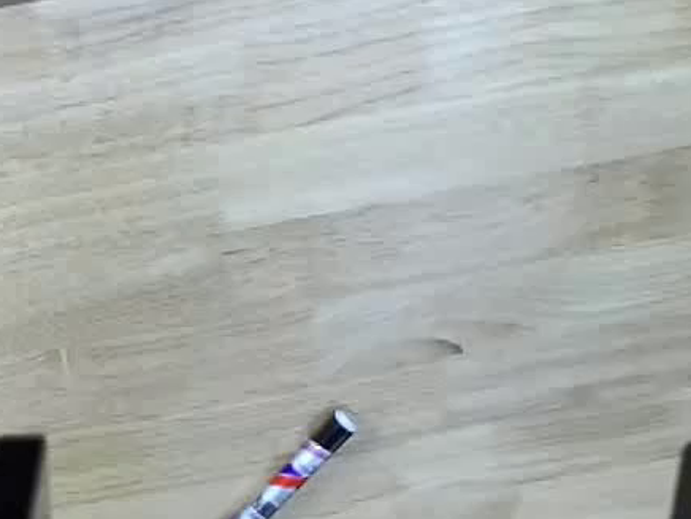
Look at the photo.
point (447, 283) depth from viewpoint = 662 mm.
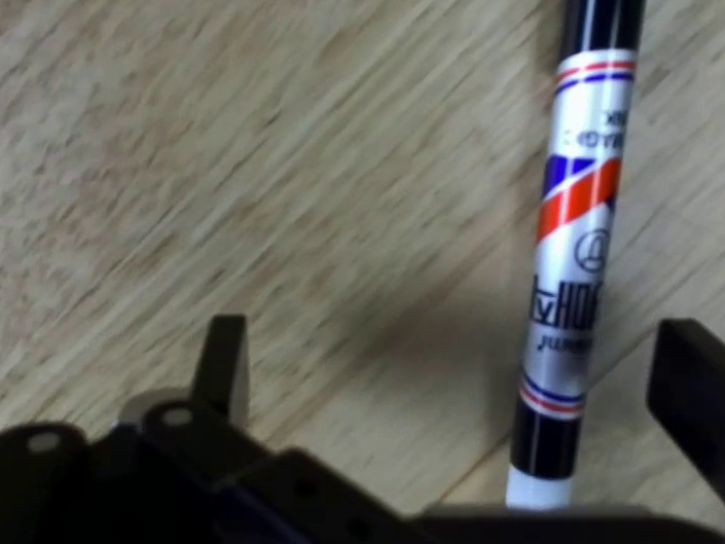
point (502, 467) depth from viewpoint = 191 mm.
